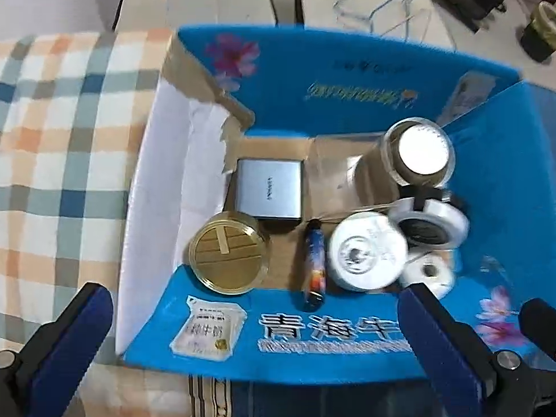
[request] Would someone who claims the pale lid lies left of the image centre be mistaken?
[reply] yes
[request] If you extend the line from the slim patterned tube through the pale lid beyond the pale lid, does it keep heading left or right horizontally?
[reply] right
[request] If one sentence says the open blue cardboard box located at [365, 92] is not left of centre and another says the open blue cardboard box located at [365, 92] is not right of centre, which sentence is wrong, the second or the first?
[reply] the second
